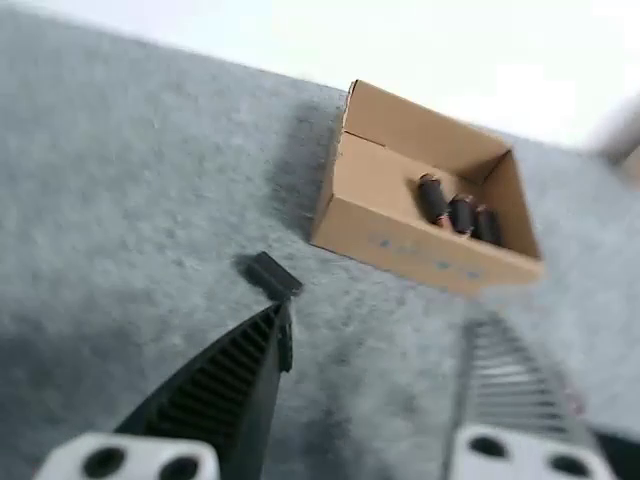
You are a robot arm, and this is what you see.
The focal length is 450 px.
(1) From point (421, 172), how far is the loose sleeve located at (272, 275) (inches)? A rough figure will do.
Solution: About 8in
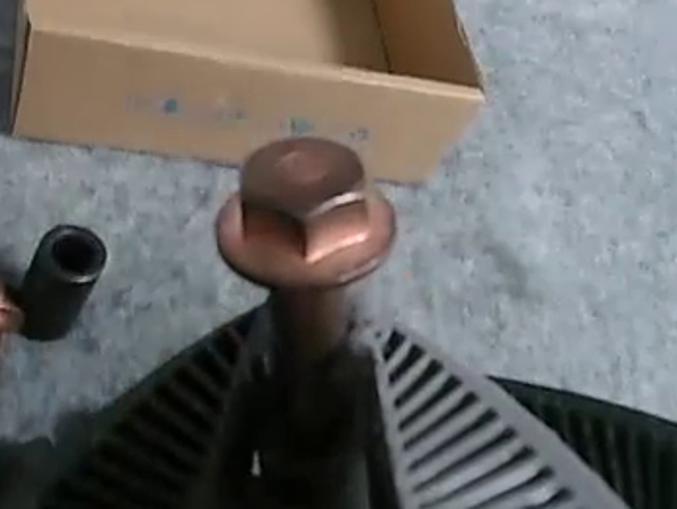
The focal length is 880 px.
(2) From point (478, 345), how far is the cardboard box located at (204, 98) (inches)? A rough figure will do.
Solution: About 5in
